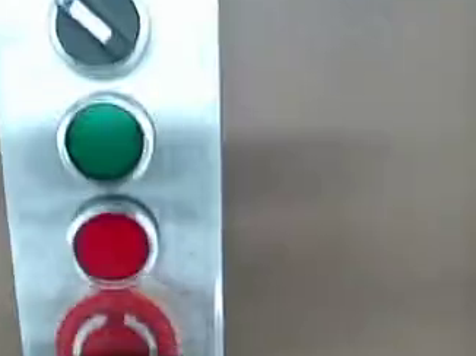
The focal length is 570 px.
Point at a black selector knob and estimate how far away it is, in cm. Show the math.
Location: (98, 22)
Endpoints: (54, 25), (142, 25)
Span in pixels = 142 - 54 = 88 px
Physical span ≈ 2.5 cm
Depth = focal length × physical span / span in pixels = 570 × 2.5 / 88 = 16.2 cm
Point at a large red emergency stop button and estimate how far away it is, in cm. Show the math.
Location: (116, 326)
Endpoints: (57, 332), (169, 321)
Span in pixels = √((169 - 57)² + (332 - 321)²) = 113 px
Physical span ≈ 3.5 cm
Depth = focal length × physical span / span in pixels = 570 × 3.5 / 113 = 17.7 cm
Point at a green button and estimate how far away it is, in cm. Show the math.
Location: (105, 140)
Endpoints: (64, 142), (143, 142)
Span in pixels = 143 - 64 = 79 px
Physical span ≈ 2.4 cm
Depth = focal length × physical span / span in pixels = 570 × 2.4 / 79 = 17.3 cm
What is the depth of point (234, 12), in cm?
23.5
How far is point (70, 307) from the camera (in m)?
0.180
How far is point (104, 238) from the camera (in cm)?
17.6
